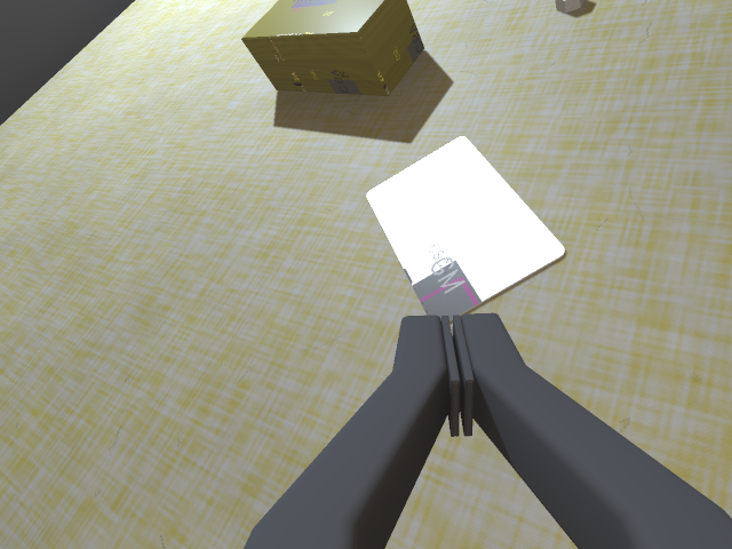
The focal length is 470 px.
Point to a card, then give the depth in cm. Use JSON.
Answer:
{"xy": [460, 229], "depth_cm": 18.5}

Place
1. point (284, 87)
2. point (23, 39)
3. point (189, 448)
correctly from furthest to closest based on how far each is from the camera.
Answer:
1. point (23, 39)
2. point (284, 87)
3. point (189, 448)

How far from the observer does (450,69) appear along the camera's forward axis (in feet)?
0.83

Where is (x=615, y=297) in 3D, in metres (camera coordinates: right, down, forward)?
(0.079, 0.007, 0.142)

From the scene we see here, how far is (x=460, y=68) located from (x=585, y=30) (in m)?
0.06

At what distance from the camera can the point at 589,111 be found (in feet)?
0.62

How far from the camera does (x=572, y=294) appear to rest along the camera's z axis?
0.490 ft

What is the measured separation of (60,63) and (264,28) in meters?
0.45

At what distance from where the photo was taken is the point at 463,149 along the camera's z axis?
8.29 inches

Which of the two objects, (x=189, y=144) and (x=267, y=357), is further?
(x=189, y=144)

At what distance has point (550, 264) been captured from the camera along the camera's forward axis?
0.521 feet

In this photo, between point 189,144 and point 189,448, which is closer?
point 189,448

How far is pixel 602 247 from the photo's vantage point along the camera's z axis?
0.504 ft

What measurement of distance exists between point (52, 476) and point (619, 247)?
24.3 centimetres

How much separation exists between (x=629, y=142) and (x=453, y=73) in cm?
10.9

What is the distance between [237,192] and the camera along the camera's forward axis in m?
0.28

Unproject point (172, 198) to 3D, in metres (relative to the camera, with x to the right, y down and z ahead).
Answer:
(-0.119, -0.047, 0.304)

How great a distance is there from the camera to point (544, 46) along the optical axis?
0.23m

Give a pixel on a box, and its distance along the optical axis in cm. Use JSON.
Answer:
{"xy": [335, 45], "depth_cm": 25.2}
